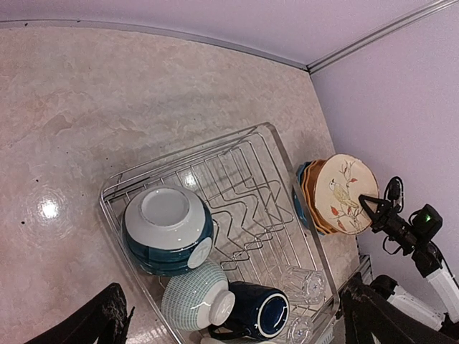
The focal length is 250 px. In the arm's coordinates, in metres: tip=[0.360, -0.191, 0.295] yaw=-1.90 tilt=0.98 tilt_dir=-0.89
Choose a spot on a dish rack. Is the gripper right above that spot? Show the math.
Dish rack: at (239, 171)
Where the gripper would land: (104, 263)
Error right in the image ≈ 0.245 m
Error up in the image ≈ 0.179 m
Image right, in the arm's axes = (cos(yaw), sin(yaw)) = (cos(-1.90), sin(-1.90)) = (-0.323, -0.946)
Image up, in the arm's axes = (-sin(yaw), cos(yaw)) = (0.946, -0.323)
Move = error right * image right + error up * image up = 0.245 * (-0.323, -0.946) + 0.179 * (0.946, -0.323) = (0.090, -0.290) m
Target = tip + move = (0.360, -0.191) + (0.090, -0.290) = (0.450, -0.481) m
Distance to move = sqrt(0.090^2 + (-0.290)^2) = 0.304 m
Lined up (within 0.02 m)? 0.304 >= 0.02, so no
